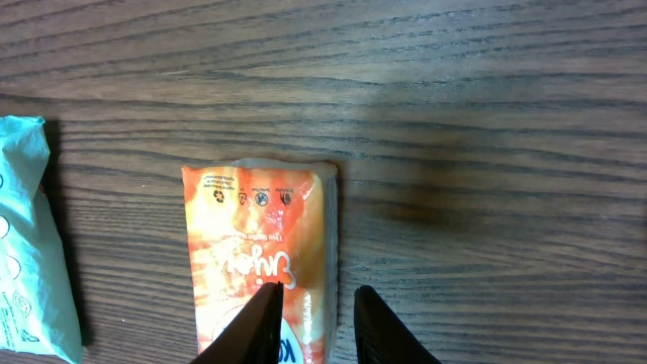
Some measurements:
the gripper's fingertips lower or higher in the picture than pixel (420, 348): Higher
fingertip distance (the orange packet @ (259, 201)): 3.8 cm
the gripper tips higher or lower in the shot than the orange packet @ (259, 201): Lower
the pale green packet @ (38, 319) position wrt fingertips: Left by 12.7 cm, down by 4.6 cm and forward by 3.4 cm
